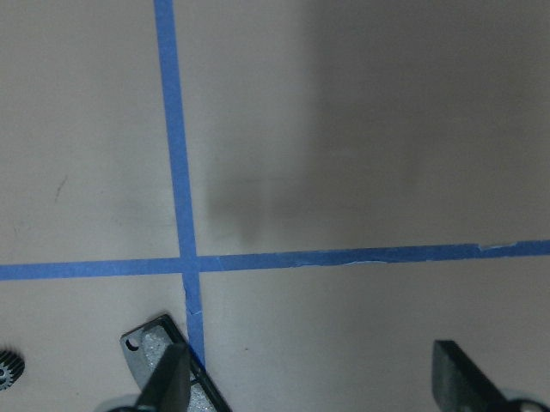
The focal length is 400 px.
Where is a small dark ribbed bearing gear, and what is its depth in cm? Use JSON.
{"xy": [12, 365], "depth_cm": 24.6}
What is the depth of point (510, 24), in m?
0.216
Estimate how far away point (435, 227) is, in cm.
23.9
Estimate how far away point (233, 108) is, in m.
0.223
